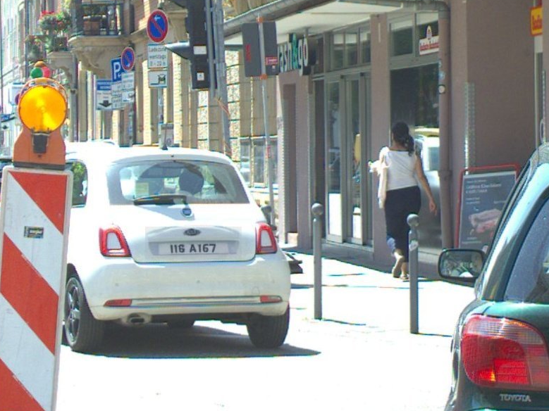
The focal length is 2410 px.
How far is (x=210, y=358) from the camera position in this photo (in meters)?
16.9

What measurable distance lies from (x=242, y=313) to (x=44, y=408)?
469cm

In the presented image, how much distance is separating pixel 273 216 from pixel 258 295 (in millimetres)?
622

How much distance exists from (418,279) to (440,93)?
3.89 m

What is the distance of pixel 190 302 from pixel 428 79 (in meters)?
13.0

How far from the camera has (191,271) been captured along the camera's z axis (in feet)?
55.4

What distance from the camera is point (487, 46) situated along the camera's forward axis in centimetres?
2628

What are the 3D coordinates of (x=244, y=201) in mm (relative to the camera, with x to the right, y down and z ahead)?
(-217, -28, 17292)

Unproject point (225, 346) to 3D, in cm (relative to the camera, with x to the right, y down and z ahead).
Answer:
(-37, 105, 1805)

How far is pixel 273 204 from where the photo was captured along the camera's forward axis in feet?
56.5

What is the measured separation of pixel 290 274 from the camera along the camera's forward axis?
17.0 meters

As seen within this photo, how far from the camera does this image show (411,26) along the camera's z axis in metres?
31.1

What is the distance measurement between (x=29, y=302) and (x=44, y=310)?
0.42 feet

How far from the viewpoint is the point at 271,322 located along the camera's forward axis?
1774cm

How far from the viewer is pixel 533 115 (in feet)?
81.5

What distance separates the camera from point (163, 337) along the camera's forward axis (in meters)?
17.0

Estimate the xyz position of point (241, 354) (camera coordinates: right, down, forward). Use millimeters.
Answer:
(-242, 1068, 17471)
